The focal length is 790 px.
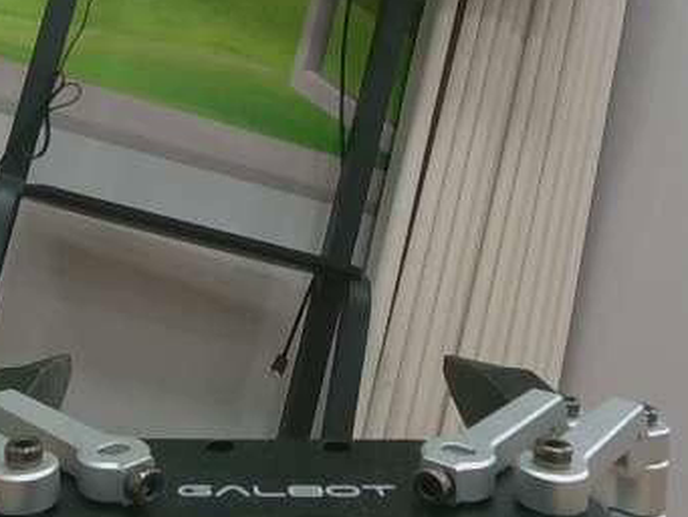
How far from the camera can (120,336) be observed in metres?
1.281

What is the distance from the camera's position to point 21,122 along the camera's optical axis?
107.6 cm

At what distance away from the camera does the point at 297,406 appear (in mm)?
1267

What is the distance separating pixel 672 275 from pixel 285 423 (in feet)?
2.116

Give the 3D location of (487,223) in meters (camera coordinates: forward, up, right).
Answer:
(1.377, 0.061, 0.236)

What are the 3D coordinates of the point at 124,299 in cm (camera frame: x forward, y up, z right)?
(127.9, -7.0, -36.3)

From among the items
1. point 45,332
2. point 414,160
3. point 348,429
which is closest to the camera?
point 348,429

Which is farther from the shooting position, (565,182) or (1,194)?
(565,182)

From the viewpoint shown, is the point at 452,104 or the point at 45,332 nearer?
the point at 45,332

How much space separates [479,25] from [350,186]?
365 millimetres

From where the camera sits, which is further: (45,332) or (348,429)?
(45,332)

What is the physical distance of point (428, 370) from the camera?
52.17 inches

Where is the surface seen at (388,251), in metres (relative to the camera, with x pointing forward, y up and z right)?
(1.325, 0.013, 0.069)

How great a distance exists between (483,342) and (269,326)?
14.06 inches

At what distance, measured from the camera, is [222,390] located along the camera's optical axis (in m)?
1.359

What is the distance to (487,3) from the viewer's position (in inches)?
53.52

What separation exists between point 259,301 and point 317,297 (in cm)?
14.4

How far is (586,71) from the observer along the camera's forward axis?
1431mm

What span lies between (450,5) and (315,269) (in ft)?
1.804

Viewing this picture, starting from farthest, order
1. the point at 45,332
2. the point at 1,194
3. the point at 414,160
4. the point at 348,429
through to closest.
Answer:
the point at 414,160 > the point at 45,332 > the point at 348,429 > the point at 1,194

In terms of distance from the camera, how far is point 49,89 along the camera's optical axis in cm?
109.2

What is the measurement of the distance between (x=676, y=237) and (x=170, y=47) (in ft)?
2.840

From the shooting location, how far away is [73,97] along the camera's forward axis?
1223 mm
